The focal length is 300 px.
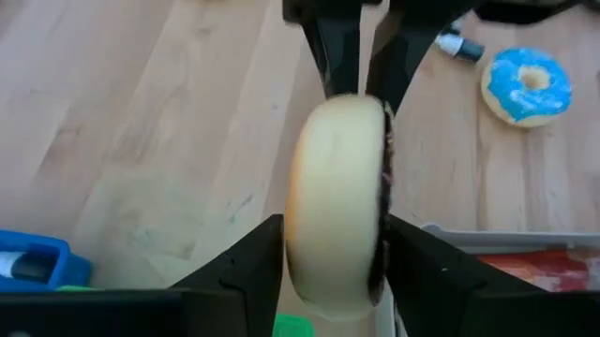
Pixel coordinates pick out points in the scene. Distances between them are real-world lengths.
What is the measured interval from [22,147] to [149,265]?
14.9cm

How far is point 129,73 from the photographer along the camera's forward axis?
11.13 inches

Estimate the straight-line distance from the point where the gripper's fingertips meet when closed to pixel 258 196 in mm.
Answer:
156

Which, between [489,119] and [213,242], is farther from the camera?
[489,119]

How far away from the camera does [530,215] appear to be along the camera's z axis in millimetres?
275

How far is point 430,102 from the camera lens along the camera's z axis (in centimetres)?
30.4

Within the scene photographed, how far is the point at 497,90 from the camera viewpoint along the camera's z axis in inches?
11.44

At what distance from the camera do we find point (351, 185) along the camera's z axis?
0.279 ft

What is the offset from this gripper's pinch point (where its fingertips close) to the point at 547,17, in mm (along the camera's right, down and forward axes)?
(110, -95, 39)

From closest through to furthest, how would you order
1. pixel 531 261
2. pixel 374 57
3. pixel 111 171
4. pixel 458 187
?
pixel 374 57 < pixel 531 261 < pixel 111 171 < pixel 458 187

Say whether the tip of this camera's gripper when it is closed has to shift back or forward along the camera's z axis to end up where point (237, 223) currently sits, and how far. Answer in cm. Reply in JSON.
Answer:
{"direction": "forward", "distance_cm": 14.0}

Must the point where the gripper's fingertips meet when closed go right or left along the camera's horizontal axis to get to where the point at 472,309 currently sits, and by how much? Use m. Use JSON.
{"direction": "right", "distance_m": 0.022}

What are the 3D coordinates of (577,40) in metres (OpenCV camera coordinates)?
(0.320, -0.153, 0.351)

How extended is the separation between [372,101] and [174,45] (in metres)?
0.266

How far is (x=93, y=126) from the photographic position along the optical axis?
0.263m

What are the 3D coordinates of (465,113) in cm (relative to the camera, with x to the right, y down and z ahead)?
(16.4, -5.9, 30.4)

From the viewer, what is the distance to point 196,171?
0.260 meters

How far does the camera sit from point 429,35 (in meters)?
0.119

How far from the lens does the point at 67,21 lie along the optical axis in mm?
293

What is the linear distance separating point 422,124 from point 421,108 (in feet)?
0.058

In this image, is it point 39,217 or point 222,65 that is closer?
point 39,217

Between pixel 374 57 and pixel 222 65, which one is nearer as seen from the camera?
pixel 374 57

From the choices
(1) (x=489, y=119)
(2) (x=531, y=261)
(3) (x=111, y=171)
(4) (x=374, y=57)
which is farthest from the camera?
(1) (x=489, y=119)

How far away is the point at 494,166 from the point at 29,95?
0.430m

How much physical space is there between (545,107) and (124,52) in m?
0.402

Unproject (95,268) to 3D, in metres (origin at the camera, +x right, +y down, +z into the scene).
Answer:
(-0.157, 0.073, 0.228)

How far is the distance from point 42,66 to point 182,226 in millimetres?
201
